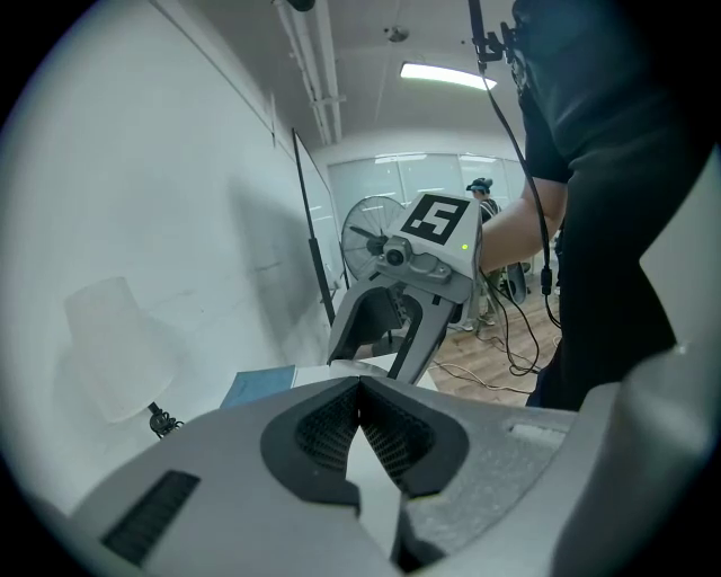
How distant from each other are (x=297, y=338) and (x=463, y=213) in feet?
3.657

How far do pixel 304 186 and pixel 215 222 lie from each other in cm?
41.9

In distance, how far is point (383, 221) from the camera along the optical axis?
4.434 ft

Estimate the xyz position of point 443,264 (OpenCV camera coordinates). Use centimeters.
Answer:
(7.5, -2.3, 14.3)

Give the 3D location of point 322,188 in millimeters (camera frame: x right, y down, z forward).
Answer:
(-325, -879, 1328)

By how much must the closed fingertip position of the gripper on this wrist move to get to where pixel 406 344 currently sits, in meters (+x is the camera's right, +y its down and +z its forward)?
(0.029, -0.010, 0.021)

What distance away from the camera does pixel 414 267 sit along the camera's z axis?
15.4 centimetres

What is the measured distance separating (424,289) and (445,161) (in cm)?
341.7

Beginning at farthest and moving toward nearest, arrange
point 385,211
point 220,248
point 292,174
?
point 292,174 > point 385,211 > point 220,248

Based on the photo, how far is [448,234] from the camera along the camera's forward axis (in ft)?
0.439

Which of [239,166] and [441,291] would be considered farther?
[239,166]

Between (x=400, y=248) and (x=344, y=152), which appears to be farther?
(x=344, y=152)

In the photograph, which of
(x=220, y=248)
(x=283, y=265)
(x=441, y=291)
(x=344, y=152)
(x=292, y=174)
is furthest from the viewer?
(x=344, y=152)

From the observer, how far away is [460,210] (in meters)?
0.133

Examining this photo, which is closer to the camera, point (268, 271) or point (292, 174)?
point (268, 271)

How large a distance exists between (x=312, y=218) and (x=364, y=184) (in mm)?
2153

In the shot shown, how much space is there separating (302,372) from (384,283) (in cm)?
44.4

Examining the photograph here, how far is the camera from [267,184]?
3.105ft

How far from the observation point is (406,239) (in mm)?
157

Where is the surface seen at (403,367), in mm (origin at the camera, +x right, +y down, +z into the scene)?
(33, 59, 120)

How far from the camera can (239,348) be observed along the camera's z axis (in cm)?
52.2

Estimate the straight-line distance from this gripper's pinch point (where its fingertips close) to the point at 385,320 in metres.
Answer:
0.087

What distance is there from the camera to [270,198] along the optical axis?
0.978m

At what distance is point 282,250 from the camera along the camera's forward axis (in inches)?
41.97

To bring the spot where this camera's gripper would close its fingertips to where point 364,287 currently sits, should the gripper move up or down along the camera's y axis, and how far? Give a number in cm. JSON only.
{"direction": "up", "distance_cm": 5.5}

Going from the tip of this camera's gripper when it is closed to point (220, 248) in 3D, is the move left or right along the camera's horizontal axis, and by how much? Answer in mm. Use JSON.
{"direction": "left", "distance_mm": 522}

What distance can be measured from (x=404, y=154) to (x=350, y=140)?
0.913 m
